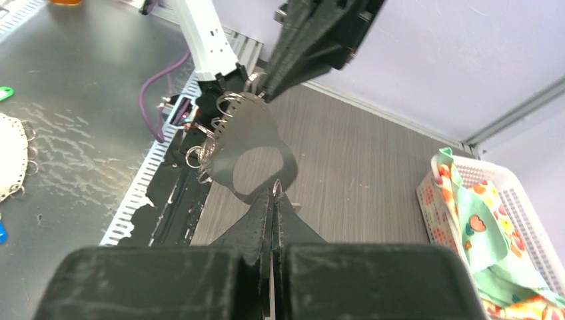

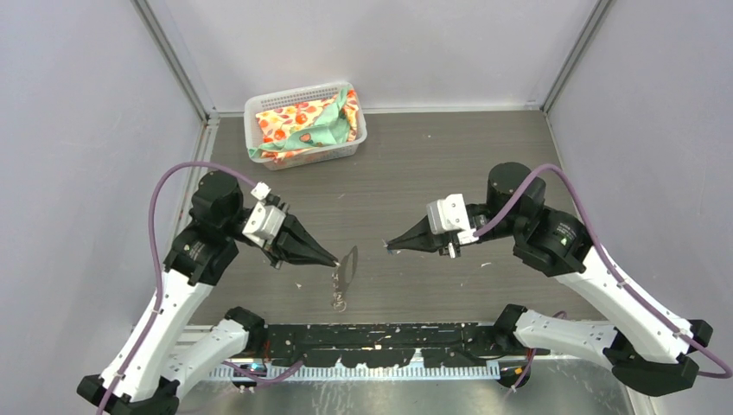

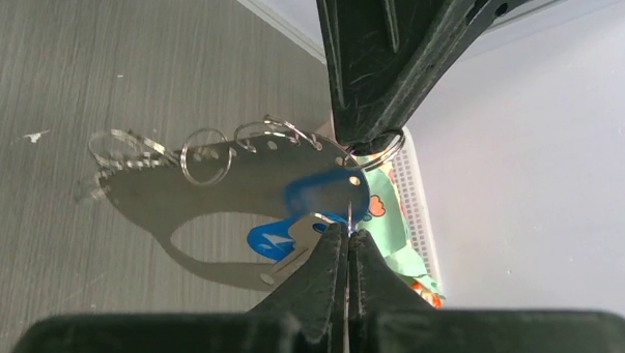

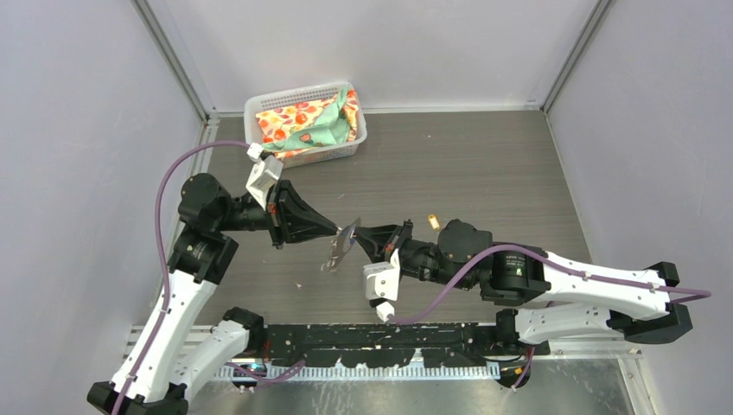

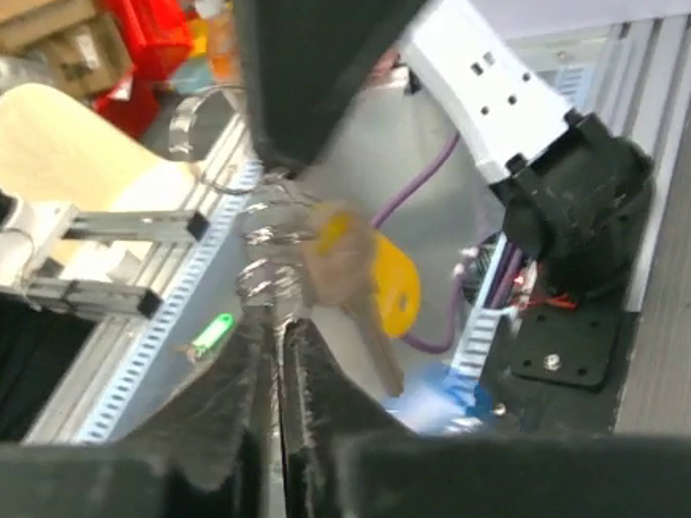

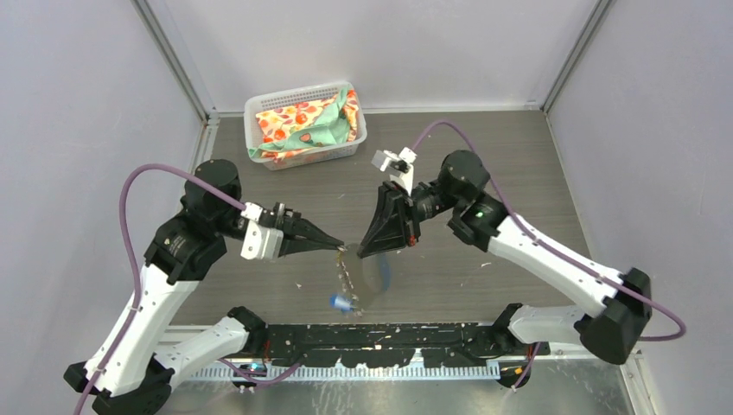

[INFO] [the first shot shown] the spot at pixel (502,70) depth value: 720 mm
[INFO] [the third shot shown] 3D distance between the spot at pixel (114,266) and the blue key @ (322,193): 377 mm
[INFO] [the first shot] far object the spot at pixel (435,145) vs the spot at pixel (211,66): The spot at pixel (435,145)
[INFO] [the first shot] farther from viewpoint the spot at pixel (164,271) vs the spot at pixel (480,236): The spot at pixel (480,236)
